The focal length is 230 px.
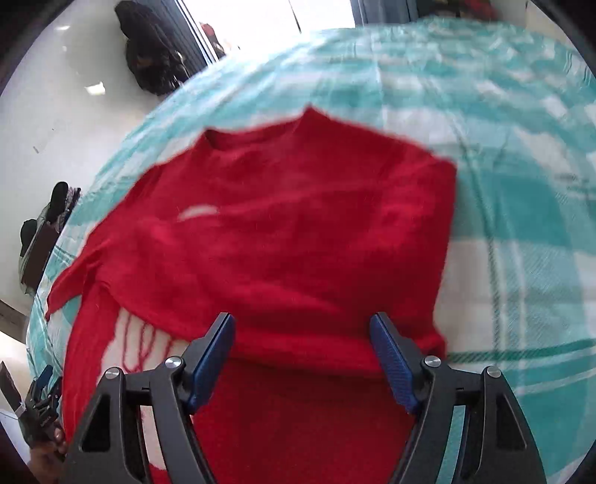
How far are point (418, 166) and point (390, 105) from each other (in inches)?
5.42

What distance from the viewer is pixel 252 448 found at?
86 mm

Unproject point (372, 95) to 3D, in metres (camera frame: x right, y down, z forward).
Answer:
(0.092, -0.208, 0.233)

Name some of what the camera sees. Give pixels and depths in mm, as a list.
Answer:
- fuzzy red knit sweater (283, 231): 153 mm

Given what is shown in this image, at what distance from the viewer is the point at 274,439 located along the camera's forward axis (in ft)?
0.29

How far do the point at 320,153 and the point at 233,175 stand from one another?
8.2 cm

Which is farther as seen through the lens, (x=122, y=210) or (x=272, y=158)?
(x=122, y=210)

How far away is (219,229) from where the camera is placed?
0.17m

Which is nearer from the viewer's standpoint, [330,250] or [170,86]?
[330,250]

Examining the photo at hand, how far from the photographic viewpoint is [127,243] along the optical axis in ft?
0.65

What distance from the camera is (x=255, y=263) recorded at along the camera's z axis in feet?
0.47

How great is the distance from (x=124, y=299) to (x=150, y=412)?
0.340ft

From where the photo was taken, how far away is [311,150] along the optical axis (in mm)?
181

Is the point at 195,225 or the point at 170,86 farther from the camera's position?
the point at 170,86

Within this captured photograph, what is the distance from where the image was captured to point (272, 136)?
21.1 centimetres

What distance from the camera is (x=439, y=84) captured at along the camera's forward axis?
22.7 centimetres

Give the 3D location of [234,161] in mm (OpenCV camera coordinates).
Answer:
(-66, -93, 205)

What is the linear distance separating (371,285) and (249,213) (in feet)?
0.34
